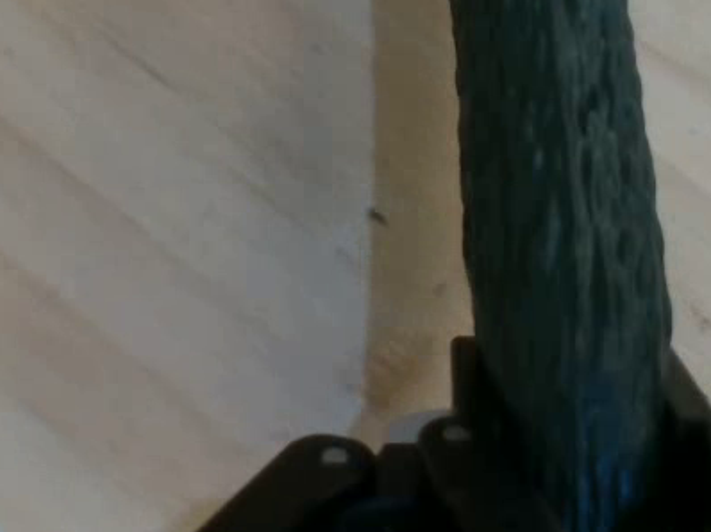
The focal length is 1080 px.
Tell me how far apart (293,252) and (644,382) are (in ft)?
0.403

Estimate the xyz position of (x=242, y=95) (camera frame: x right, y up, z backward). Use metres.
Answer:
(-0.027, 0.041, -0.260)

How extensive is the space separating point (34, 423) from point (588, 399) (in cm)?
14.5

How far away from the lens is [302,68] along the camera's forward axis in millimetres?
261

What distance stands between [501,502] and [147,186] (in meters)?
0.157

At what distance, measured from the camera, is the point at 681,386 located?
0.495 feet

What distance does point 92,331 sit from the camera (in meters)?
0.247

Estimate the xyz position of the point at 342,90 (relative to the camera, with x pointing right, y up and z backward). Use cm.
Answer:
(-0.3, 4.3, -26.1)

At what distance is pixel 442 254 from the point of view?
253 millimetres

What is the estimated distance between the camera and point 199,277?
0.823ft

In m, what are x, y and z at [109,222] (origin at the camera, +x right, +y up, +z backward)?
(-0.057, 0.010, -0.252)

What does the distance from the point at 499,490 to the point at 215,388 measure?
13.4 centimetres

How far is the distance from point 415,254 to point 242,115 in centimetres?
5.4

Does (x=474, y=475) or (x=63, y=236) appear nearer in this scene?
(x=474, y=475)

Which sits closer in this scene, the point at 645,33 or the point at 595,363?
the point at 595,363

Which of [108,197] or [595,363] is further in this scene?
[108,197]

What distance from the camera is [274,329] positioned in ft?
0.817

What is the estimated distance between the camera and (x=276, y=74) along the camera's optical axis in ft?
0.856

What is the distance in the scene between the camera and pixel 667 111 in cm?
26.0

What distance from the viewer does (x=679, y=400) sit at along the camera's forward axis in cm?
14.8

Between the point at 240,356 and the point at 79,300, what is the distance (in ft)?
0.128
